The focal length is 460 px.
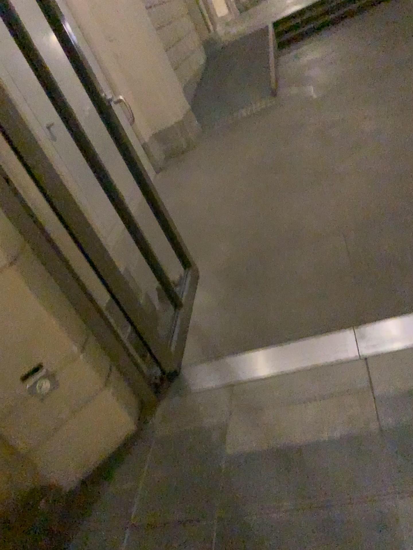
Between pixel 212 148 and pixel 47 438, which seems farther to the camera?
pixel 212 148

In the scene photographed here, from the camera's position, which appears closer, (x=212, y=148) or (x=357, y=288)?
(x=357, y=288)

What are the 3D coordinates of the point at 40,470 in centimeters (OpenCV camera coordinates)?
(-58, 71, 161)

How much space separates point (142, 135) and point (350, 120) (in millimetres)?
2217

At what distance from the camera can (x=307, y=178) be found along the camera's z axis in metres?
3.12

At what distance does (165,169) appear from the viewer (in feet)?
15.5

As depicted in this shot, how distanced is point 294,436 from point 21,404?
907 mm

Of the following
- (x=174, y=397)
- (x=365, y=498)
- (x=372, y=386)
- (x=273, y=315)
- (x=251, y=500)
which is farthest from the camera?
(x=273, y=315)

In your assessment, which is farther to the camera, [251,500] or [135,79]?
[135,79]

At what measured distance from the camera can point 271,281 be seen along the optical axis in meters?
2.26

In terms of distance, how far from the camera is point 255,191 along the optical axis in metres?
3.33

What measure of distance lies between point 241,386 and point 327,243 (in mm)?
957

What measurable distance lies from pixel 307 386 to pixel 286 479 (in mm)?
354

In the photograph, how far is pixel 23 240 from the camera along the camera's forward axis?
1.49 metres

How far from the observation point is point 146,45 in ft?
15.3

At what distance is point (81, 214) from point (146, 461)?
3.04 ft

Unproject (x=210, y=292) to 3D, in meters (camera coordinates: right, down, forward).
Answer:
(0.03, 0.12, 2.41)

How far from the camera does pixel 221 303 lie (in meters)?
2.29

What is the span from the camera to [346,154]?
10.4ft

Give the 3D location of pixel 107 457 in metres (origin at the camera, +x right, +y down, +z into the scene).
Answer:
(-0.37, 0.72, 1.74)

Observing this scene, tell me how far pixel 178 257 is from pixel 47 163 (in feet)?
3.54

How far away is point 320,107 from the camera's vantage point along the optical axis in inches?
173

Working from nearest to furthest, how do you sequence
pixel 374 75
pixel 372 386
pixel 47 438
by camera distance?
pixel 372 386, pixel 47 438, pixel 374 75
